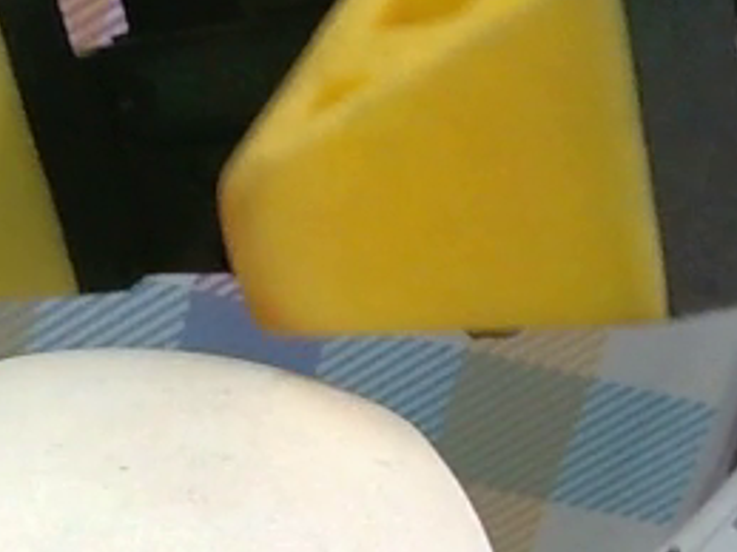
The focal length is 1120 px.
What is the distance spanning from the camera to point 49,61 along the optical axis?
0.182 meters

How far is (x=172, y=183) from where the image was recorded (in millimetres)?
197

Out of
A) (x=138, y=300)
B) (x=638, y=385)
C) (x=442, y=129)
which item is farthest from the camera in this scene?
(x=638, y=385)

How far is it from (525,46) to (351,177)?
0.058ft

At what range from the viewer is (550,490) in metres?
0.765

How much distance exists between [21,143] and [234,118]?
36 mm

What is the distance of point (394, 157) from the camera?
9.3 cm

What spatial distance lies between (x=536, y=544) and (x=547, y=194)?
0.706 m

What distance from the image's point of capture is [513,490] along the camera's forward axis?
75.8cm

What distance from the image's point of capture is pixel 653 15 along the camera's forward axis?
4.00 inches

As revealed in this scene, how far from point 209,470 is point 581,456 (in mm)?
717

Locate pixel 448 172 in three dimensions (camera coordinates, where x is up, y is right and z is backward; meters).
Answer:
(0.009, 0.006, -0.095)

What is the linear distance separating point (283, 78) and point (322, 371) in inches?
20.76

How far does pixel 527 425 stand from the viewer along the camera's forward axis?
0.747 metres

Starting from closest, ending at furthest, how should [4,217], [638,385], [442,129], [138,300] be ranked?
[442,129] → [4,217] → [138,300] → [638,385]

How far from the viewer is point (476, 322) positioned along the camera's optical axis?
0.100 m

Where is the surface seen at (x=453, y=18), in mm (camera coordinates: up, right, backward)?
(24, 8, -106)

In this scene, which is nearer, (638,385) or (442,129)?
(442,129)

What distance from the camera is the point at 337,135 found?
0.091 meters

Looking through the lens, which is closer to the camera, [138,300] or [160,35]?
[160,35]

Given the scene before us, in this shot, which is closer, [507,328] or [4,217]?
[507,328]

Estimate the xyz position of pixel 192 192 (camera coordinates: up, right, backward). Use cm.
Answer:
(1.5, -3.1, -19.5)
